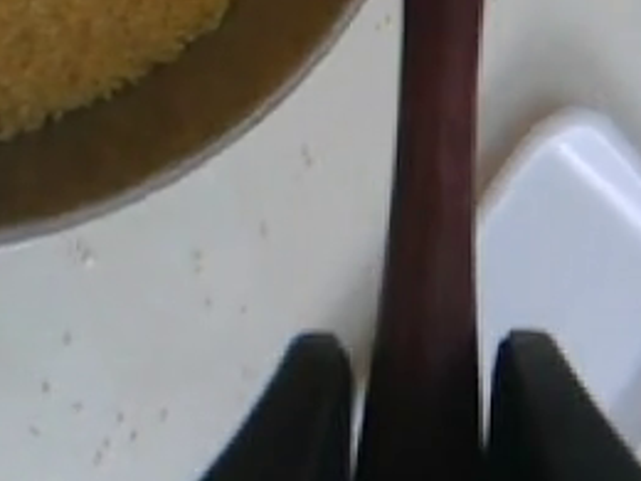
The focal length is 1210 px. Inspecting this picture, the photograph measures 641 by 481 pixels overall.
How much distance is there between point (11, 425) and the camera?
0.898ft

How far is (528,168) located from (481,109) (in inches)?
1.09

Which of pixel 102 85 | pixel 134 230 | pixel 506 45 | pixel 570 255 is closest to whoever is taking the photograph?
pixel 102 85

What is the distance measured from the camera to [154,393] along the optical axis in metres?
0.299

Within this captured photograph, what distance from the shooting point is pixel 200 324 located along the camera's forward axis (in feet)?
0.978

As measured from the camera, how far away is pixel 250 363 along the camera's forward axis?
0.317 meters

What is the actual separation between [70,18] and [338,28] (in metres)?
0.041

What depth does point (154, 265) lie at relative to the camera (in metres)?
0.279

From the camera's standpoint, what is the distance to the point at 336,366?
0.110 m

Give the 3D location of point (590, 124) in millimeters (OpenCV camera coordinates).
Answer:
(81, -35, 361)

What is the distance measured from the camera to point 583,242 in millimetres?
401

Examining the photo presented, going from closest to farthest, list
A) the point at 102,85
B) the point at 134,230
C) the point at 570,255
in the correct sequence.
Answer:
1. the point at 102,85
2. the point at 134,230
3. the point at 570,255

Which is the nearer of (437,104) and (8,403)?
(437,104)

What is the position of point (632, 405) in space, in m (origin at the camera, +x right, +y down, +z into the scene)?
(0.123, 0.065, 0.483)

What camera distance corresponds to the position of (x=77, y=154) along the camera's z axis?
177mm

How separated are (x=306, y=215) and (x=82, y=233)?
2.53 inches

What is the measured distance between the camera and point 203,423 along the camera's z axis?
316mm

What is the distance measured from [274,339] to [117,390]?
4.6 cm

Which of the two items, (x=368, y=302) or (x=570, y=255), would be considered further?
(x=570, y=255)

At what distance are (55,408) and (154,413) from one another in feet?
0.096

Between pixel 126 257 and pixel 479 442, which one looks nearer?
pixel 479 442

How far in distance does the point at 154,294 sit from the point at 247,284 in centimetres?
2.8

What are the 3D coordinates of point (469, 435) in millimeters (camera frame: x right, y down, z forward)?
(13, 16, 104)
